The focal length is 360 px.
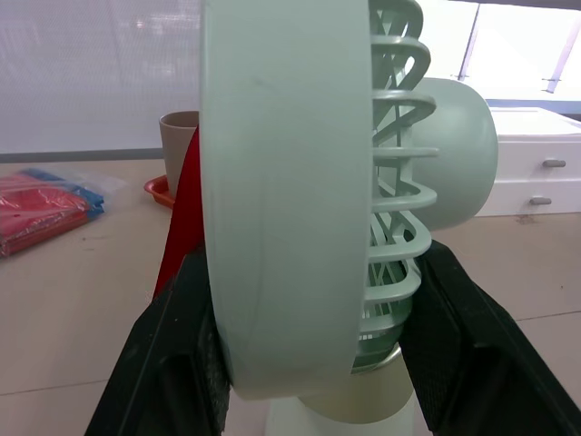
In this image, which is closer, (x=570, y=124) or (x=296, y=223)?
(x=296, y=223)

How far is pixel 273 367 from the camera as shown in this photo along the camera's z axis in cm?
6.4

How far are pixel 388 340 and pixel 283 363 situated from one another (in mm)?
27

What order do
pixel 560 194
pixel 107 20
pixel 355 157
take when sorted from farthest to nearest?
pixel 107 20, pixel 560 194, pixel 355 157

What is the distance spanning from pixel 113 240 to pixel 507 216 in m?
0.50

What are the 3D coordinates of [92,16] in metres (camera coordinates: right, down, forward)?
(-0.296, -0.299, 0.523)

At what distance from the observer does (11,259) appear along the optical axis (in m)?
0.35

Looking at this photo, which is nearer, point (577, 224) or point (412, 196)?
point (412, 196)

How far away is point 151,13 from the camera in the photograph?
0.54 meters

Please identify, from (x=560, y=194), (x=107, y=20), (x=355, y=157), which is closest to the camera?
(x=355, y=157)

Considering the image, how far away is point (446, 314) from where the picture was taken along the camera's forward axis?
62mm

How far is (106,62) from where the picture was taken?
554 mm

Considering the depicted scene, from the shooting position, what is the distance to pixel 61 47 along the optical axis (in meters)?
0.53

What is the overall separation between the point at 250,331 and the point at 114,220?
423mm

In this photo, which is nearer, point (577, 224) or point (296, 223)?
point (296, 223)

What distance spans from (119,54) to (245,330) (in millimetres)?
623

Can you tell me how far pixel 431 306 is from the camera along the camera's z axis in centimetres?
6.7

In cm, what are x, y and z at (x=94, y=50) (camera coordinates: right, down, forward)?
(-30.2, -25.8, 54.3)

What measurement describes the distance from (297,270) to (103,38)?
0.63 metres

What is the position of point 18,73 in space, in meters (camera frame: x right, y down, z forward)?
(-0.411, -0.218, 0.531)

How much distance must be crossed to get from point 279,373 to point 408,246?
0.03m

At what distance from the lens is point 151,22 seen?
545mm

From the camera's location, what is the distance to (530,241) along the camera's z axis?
43.6 centimetres
